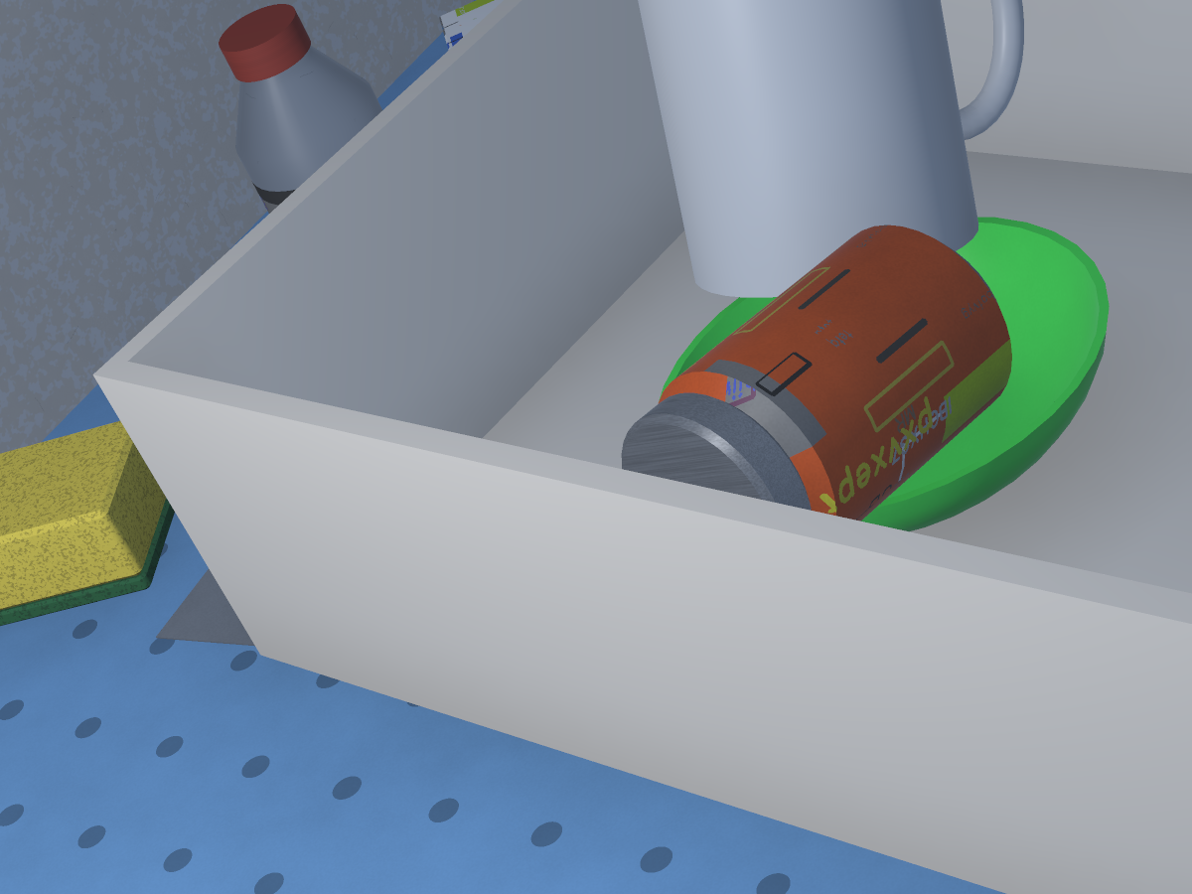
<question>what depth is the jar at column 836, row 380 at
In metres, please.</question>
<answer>0.761 m</answer>
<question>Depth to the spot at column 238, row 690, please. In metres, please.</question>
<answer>0.918 m</answer>
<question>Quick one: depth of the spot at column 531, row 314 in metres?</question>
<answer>0.982 m</answer>
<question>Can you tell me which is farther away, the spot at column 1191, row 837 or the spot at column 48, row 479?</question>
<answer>the spot at column 48, row 479</answer>
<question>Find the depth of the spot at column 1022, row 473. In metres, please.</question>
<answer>0.821 m</answer>
